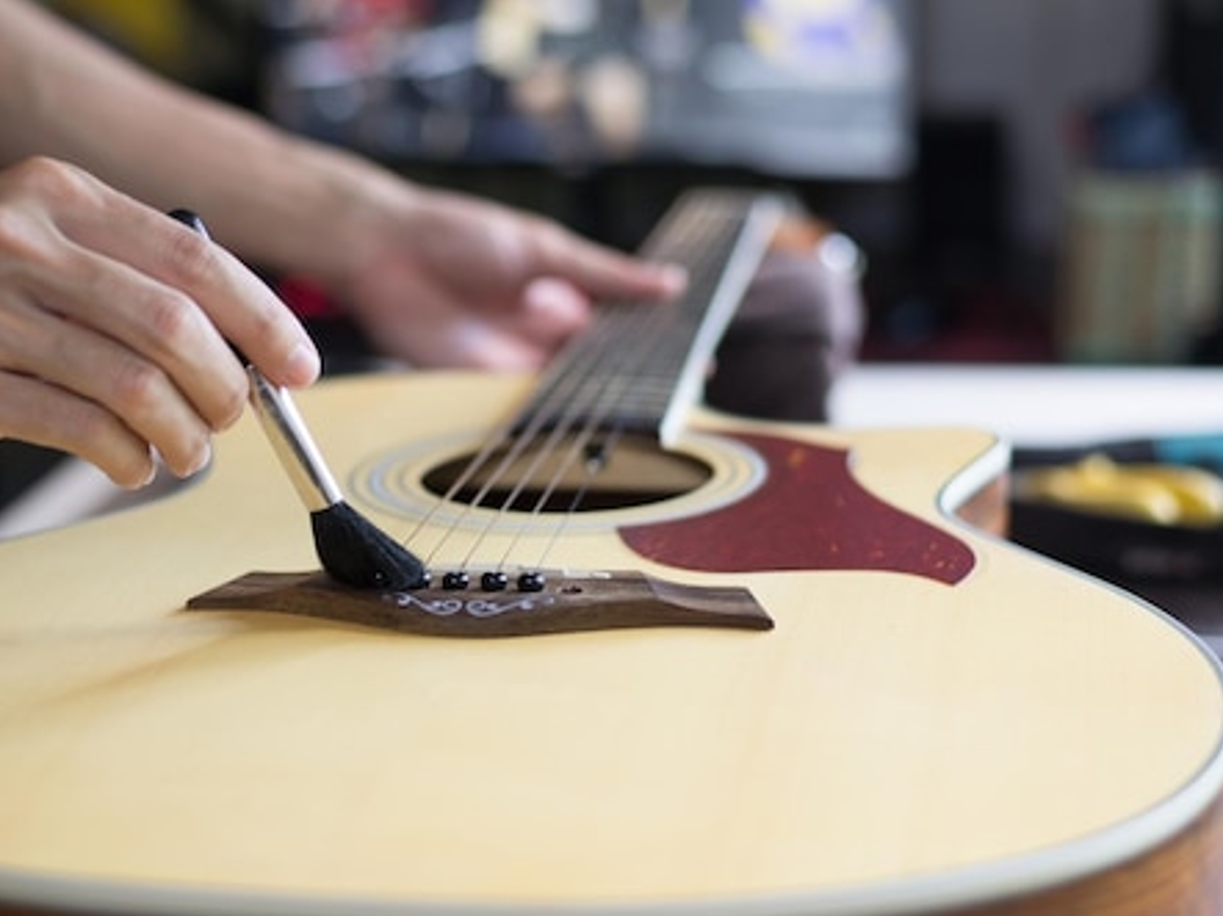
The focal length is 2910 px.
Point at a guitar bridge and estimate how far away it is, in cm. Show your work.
Position in the image: (496, 610)
Edges: (186, 604), (773, 621)
Size in the image = sqrt((773 - 186)^2 + (621 - 604)^2) = 587 px
Physical size ≈ 16.3 cm
Depth = focal length * physical size / size in the image = 2910 * 16.3 / 587 = 80.8 cm
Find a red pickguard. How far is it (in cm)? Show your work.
Position in the image: (803, 524)
Edges: (621, 529), (972, 552)
Size in the image = sqrt((972 - 621)^2 + (552 - 529)^2) = 352 px
Physical size ≈ 10.9 cm
Depth = focal length * physical size / size in the image = 2910 * 10.9 / 352 = 90.1 cm
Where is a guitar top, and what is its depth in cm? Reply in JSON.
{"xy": [488, 740], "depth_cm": 72.6}
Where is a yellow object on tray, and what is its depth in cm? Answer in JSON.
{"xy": [1133, 491], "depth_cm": 114.0}
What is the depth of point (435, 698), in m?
0.755
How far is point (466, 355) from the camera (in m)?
1.304
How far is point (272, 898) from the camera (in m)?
0.647
